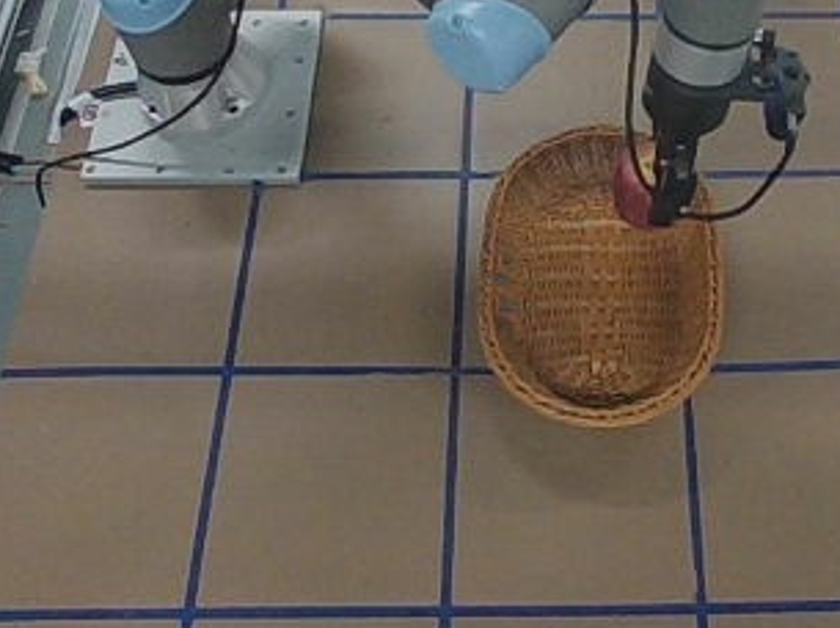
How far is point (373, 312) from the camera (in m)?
1.093
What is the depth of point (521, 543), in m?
0.975
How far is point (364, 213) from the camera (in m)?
1.155
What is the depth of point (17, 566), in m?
0.962
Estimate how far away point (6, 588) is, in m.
0.953
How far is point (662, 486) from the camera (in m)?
0.999
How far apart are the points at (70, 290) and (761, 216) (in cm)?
76.6
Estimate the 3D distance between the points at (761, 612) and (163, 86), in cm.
84.6
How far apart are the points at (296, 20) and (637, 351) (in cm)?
61.1
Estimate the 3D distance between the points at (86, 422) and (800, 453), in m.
0.720
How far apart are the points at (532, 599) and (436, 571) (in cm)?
9.4
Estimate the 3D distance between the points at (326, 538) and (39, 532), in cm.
27.7
